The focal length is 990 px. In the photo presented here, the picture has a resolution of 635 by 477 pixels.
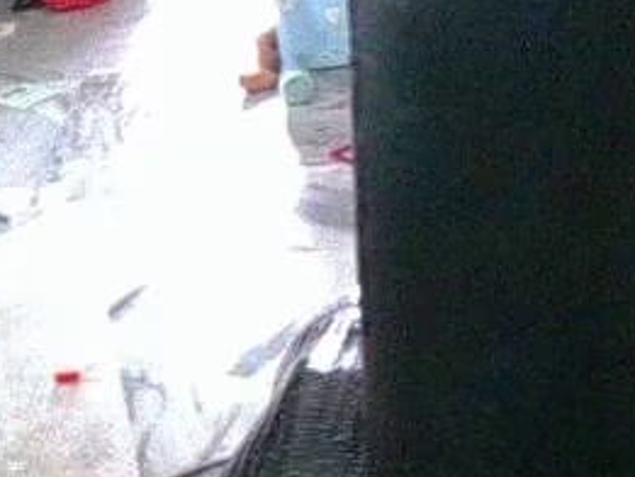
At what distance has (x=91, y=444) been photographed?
140.2 cm

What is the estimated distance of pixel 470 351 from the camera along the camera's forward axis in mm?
56

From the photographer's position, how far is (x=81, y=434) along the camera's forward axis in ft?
4.653

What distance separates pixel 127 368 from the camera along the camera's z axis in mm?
1543
